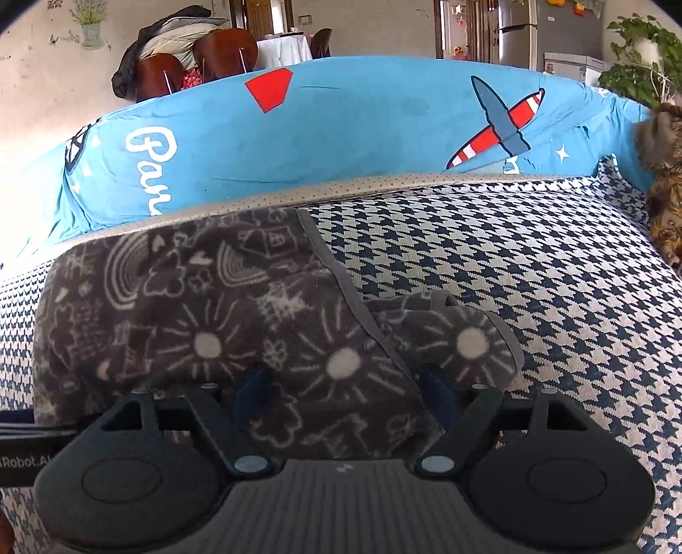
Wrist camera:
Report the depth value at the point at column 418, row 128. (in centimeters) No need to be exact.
35 centimeters.

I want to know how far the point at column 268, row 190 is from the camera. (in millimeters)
377 millimeters, roughly.

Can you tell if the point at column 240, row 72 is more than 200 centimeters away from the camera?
no

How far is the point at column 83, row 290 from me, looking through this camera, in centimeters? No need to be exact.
About 15 centimeters.

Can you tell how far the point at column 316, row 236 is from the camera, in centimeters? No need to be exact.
Roughly 20 centimeters.

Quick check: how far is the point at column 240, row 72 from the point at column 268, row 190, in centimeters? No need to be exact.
approx 141 centimeters

